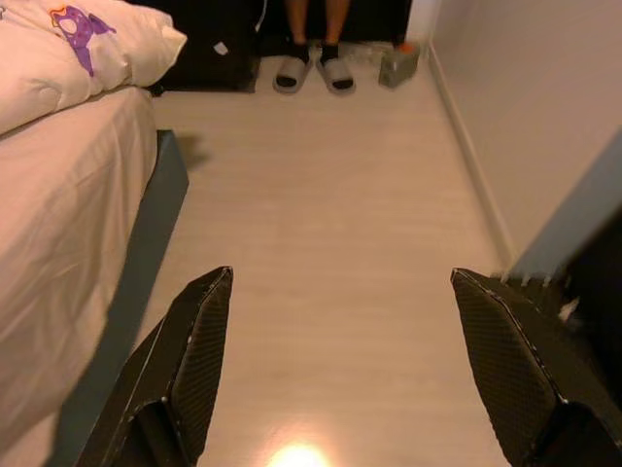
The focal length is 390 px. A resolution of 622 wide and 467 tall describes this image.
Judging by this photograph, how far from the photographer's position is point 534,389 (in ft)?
0.24

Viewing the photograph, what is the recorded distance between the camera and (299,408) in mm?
791

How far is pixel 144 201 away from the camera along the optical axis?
3.004 ft

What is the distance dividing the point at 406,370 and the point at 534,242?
40.5cm

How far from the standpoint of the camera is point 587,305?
881 mm

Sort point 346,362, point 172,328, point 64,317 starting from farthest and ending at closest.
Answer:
point 346,362, point 64,317, point 172,328

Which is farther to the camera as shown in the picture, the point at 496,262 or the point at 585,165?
the point at 496,262

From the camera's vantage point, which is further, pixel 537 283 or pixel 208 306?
pixel 537 283

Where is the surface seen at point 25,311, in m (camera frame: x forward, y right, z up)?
(0.562, -0.402, -0.115)

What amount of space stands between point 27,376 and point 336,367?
53.7 centimetres

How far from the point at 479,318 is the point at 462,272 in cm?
1.5

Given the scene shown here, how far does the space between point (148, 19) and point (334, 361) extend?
823 mm

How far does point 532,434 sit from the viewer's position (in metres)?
0.07

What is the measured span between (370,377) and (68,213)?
64.2 centimetres

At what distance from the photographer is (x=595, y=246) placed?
857 mm

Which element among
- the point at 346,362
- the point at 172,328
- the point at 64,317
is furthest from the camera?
the point at 346,362

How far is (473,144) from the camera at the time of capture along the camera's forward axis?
1.22m

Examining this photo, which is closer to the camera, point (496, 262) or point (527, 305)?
point (527, 305)

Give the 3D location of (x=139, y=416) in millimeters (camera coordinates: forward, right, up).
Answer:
(65, -28, -31)

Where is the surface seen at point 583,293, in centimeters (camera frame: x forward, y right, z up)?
(89.5, 61.4, -14.2)

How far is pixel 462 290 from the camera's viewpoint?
0.350 ft

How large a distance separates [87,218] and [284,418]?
52.1cm

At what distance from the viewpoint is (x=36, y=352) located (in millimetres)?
575
